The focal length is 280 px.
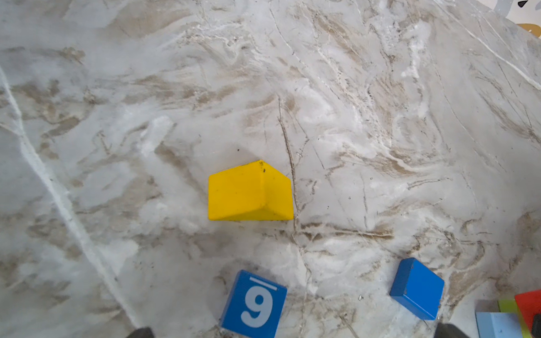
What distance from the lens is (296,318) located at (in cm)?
17.3

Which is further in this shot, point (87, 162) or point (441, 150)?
point (441, 150)

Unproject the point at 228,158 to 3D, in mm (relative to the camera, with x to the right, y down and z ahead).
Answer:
(-29, -6, 203)

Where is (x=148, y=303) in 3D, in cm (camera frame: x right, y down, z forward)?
(-6.6, 7.0, 15.8)

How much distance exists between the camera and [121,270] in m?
0.161

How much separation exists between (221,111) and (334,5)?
0.589ft

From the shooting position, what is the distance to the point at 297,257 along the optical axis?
0.188m

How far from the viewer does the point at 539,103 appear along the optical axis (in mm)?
351

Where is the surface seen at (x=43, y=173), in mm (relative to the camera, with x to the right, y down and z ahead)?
(-125, 3, 170)

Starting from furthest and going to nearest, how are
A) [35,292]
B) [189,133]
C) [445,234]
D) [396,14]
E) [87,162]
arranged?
[396,14] > [445,234] > [189,133] > [87,162] > [35,292]

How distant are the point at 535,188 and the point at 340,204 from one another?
0.252m

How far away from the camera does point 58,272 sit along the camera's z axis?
15.4 centimetres

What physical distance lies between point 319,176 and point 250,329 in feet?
0.367

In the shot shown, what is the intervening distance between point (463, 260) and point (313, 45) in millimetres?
225

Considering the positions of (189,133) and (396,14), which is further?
(396,14)

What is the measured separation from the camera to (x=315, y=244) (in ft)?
0.639

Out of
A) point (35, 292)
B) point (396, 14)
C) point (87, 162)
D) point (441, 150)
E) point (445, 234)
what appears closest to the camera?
point (35, 292)

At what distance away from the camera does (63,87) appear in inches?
7.55

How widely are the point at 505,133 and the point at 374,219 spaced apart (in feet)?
0.738

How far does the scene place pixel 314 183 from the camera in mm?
213

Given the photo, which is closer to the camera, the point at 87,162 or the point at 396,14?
the point at 87,162

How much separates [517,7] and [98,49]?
58.2 cm

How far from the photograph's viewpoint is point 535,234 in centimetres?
25.9
